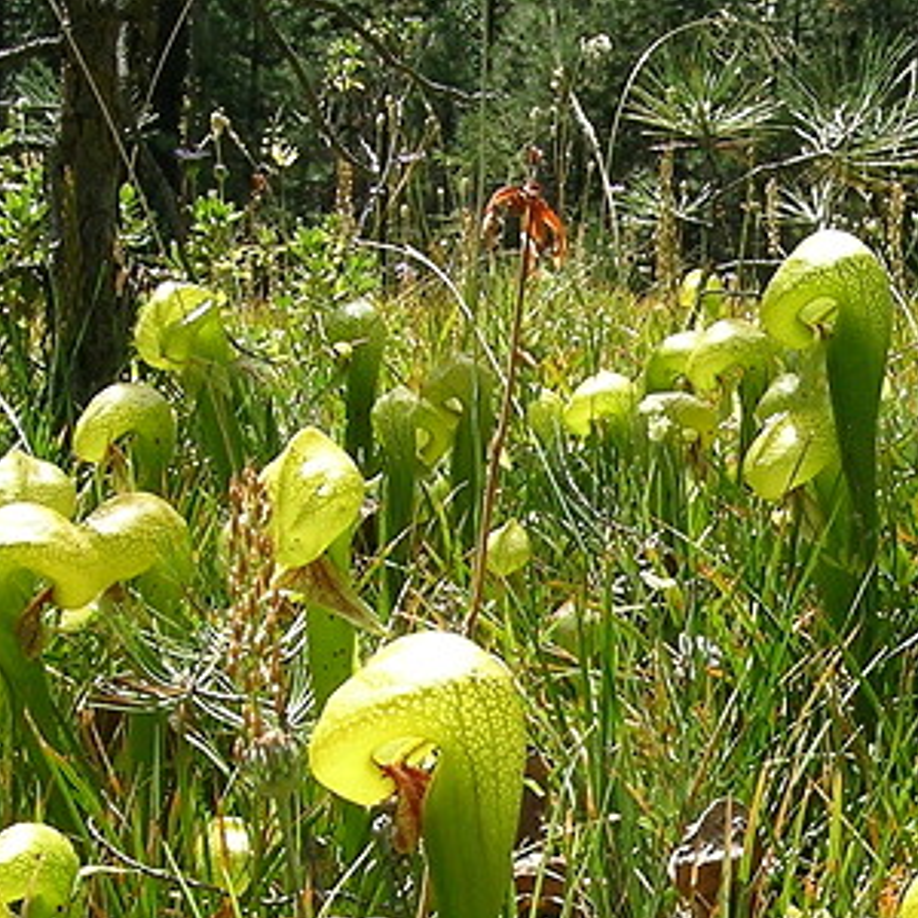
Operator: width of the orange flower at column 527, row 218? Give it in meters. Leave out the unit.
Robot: 0.05
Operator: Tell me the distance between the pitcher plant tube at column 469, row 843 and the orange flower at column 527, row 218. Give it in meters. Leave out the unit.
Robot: 0.41
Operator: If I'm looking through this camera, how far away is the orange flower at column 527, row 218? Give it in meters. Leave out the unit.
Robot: 1.54
